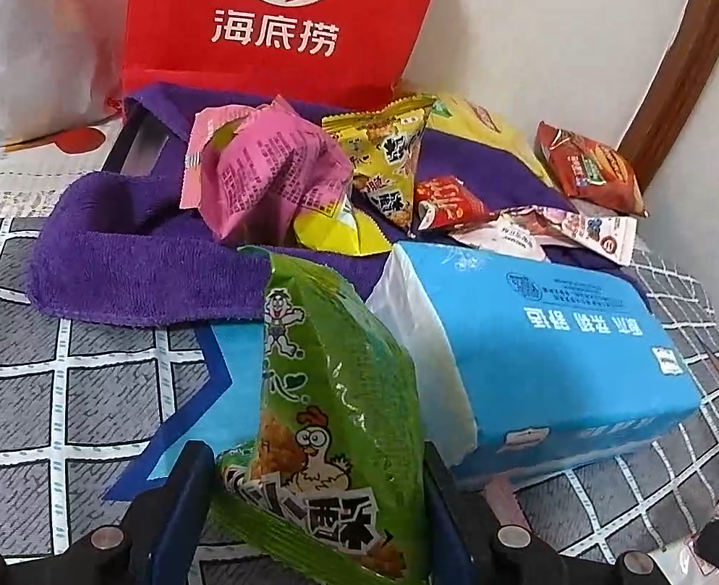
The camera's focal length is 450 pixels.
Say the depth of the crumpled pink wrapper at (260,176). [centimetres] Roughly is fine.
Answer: 16 centimeters
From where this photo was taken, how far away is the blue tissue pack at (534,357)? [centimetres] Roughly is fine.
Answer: 14 centimeters
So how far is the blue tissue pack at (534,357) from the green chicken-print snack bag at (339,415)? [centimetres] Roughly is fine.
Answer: 9 centimeters
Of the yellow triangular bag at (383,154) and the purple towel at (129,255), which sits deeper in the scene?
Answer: the yellow triangular bag
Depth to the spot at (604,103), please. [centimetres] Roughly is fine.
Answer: 55 centimeters
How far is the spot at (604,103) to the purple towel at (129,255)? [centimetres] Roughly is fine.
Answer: 66 centimeters
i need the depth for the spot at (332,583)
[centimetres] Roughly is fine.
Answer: 9 centimeters
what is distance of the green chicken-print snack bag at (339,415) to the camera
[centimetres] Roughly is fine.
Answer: 8 centimeters
